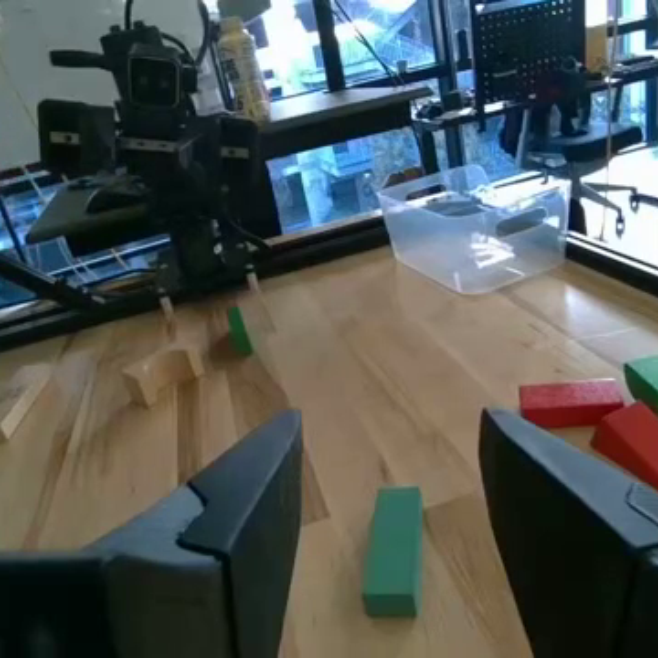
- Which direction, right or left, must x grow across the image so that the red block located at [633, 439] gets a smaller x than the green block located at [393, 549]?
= left
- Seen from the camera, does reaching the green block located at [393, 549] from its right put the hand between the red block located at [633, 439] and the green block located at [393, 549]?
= yes
